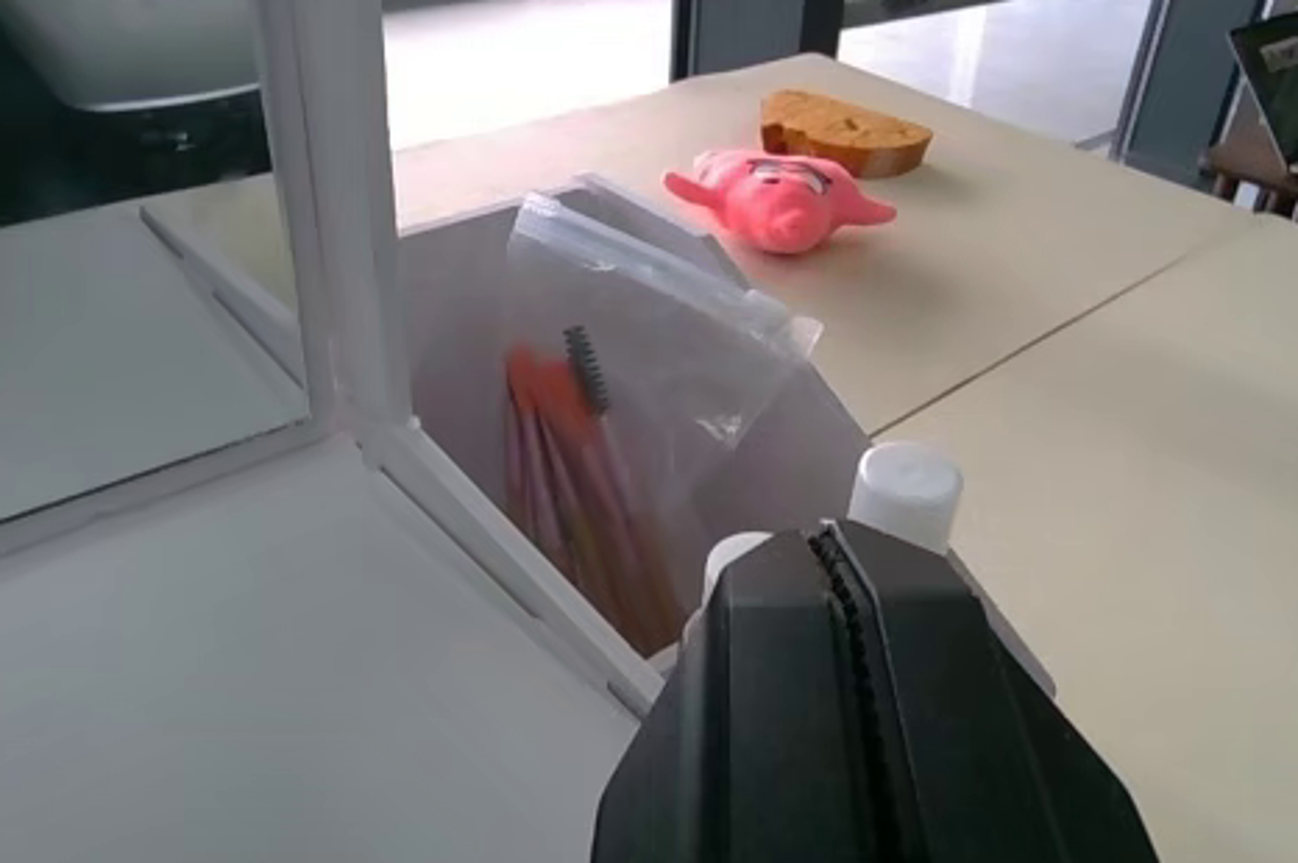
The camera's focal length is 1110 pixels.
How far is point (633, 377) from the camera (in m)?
0.313
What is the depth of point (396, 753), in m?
0.170
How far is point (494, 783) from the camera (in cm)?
16.7
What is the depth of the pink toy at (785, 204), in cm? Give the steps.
Real span ≈ 12.3 cm
Edge pixels: (668, 190), (892, 217)
Span in the image = √((892 - 668)² + (217 - 190)²) = 226 px
Depth = focal length × real span / span in the image = 1110 × 12.3 / 226 = 60.4 cm
